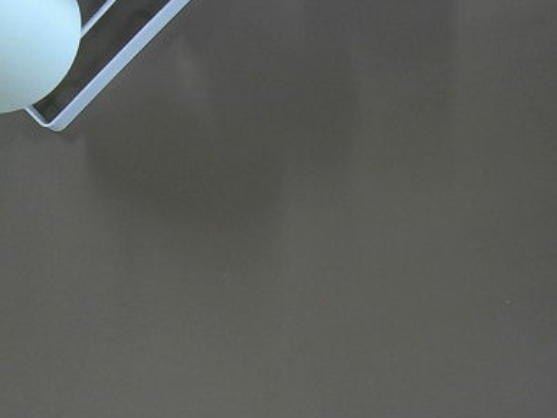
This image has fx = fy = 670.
Query: Distance between point x=327, y=26 and point x=507, y=107 please
(A) 4 inches (B) 2 inches
Result: (A) 4 inches
Query: Depth reading at point x=307, y=35?
(A) 32 inches (B) 15 inches (C) 7 inches
Result: (B) 15 inches
Query: What's the distance from my viewpoint to point x=327, y=26?
(A) 46 inches (B) 15 inches (C) 26 inches
Result: (B) 15 inches
Query: How far is point x=154, y=42 to point x=467, y=381?
(A) 10 inches (B) 5 inches
Result: (A) 10 inches
